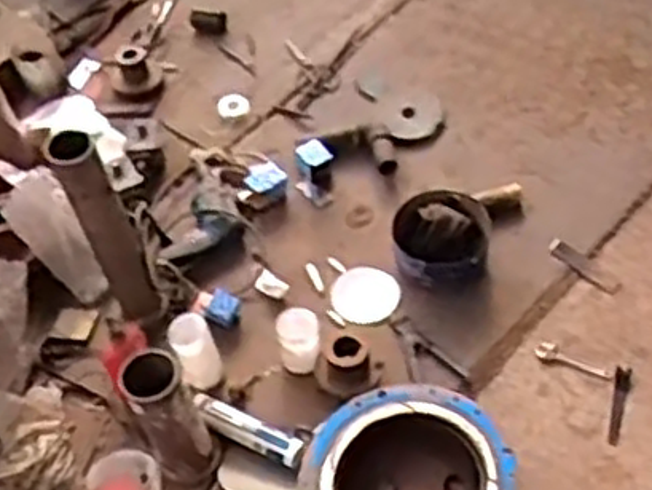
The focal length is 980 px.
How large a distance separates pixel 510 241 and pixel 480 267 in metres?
0.133

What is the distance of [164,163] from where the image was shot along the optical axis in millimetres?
2504

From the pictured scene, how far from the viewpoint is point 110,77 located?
9.213ft

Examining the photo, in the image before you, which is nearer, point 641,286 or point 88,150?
point 88,150

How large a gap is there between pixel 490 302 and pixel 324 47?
1.076m

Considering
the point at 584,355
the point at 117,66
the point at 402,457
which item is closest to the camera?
the point at 402,457

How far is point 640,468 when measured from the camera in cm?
175.7

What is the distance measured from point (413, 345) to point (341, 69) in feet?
3.359

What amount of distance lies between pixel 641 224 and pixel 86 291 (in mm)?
1263

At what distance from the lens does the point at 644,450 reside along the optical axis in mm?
1786

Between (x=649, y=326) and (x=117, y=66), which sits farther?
(x=117, y=66)

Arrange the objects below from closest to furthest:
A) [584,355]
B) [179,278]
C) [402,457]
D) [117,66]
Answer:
[402,457] < [584,355] < [179,278] < [117,66]

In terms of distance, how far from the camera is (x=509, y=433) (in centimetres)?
184.6

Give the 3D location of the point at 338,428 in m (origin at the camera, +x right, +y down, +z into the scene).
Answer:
(0.023, 0.325, 1.737)

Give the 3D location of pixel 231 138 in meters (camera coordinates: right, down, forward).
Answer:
(-0.230, -0.264, 2.545)

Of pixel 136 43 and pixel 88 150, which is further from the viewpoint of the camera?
pixel 136 43

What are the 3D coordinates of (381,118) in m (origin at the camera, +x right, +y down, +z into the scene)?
(0.149, -0.327, 2.609)

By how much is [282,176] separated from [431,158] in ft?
1.182

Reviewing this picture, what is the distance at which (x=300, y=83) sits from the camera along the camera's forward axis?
8.987ft

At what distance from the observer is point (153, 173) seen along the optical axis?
2454 millimetres

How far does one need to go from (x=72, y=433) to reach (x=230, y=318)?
1.246ft

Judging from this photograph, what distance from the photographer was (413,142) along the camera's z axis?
97.64 inches

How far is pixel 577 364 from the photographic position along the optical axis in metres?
1.957
